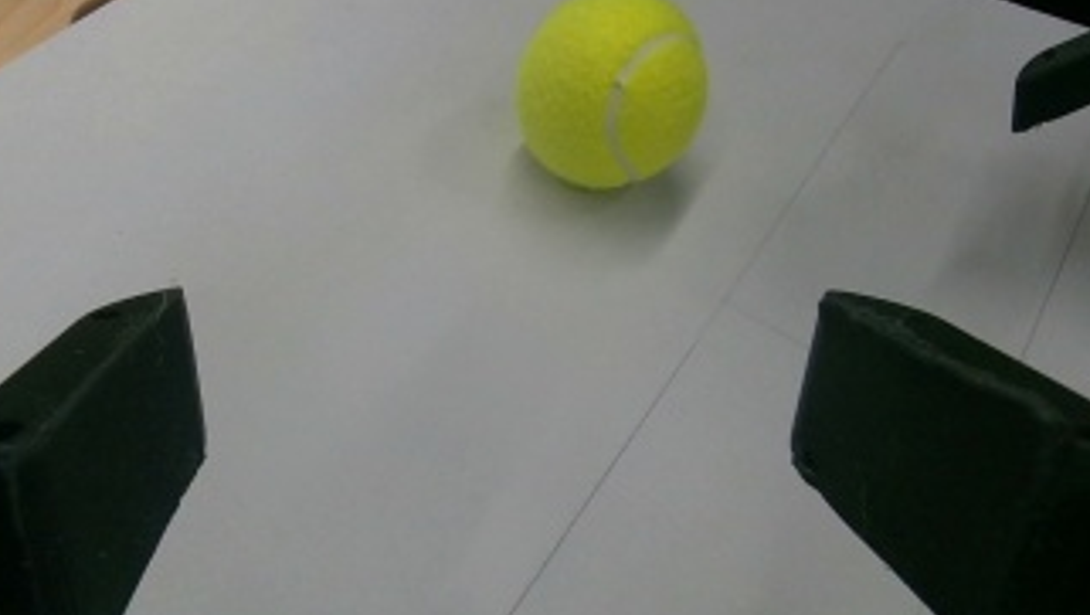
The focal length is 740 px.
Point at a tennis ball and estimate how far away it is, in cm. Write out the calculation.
Pixel: (612, 66)
Edges: (517, 88), (704, 88)
Size in pixels = 704 - 517 = 187 px
Actual size ~ 6.1 cm
Depth = focal length * actual size / size in pixels = 740 * 6.1 / 187 = 24.1 cm
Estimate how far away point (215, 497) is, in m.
0.214
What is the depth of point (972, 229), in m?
0.280
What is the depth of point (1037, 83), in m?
0.233
